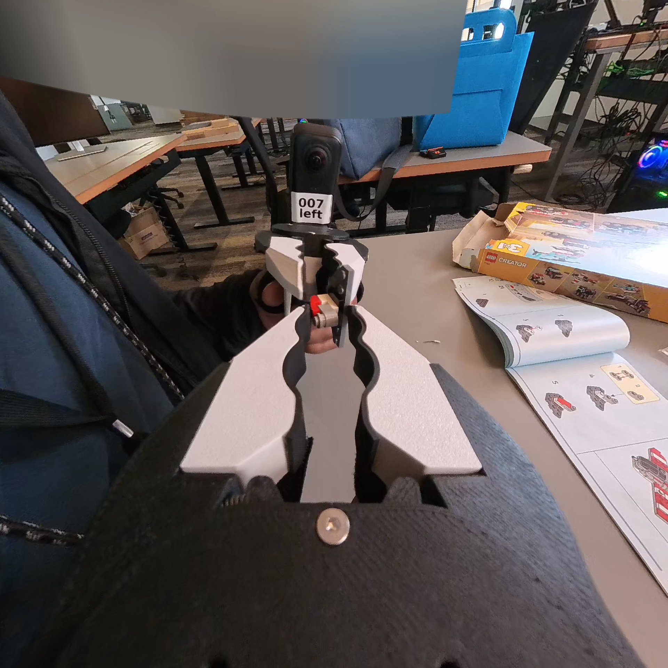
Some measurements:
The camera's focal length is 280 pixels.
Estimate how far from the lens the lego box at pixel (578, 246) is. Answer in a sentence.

In camera coordinates, the lego box at pixel (578, 246) has a depth of 0.404m.

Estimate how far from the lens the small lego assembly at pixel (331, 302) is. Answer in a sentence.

In camera coordinates, the small lego assembly at pixel (331, 302) has a depth of 0.155m.

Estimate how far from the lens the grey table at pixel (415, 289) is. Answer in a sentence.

In camera coordinates, the grey table at pixel (415, 289) has a depth of 0.448m.

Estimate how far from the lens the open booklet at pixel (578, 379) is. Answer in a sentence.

In camera coordinates, the open booklet at pixel (578, 379) has a depth of 0.304m.

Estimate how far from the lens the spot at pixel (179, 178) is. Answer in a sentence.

In camera coordinates, the spot at pixel (179, 178) has a depth of 3.906m.

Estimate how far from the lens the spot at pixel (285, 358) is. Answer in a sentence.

In camera coordinates, the spot at pixel (285, 358) has a depth of 0.097m.

